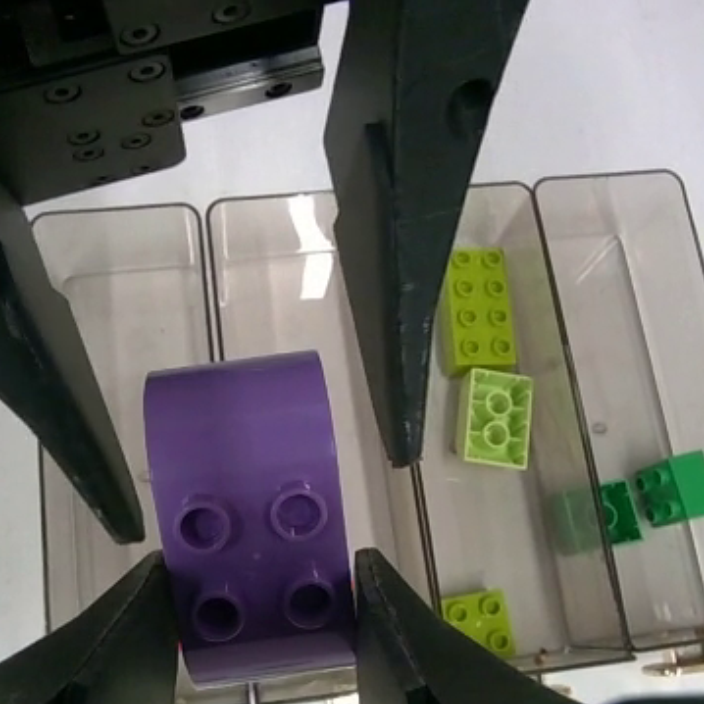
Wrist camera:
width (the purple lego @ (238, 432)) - 3 centimetres
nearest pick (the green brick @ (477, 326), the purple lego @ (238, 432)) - the purple lego
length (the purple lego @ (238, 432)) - 6 centimetres
